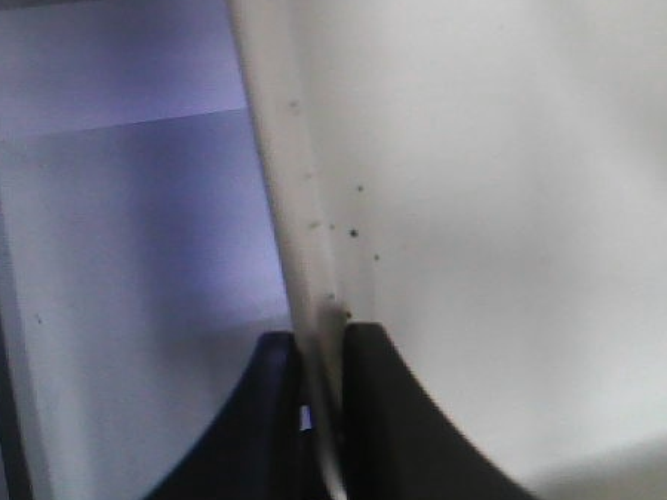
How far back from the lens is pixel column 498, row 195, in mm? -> 138 mm, roughly.
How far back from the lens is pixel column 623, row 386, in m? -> Approximately 0.148 m.
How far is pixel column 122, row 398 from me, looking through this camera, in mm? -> Looks like 956 mm.
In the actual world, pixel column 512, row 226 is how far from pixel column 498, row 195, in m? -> About 0.007 m apart.
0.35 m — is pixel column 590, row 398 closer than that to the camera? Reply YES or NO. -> YES.
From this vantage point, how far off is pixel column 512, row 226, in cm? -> 14.0 cm, roughly.
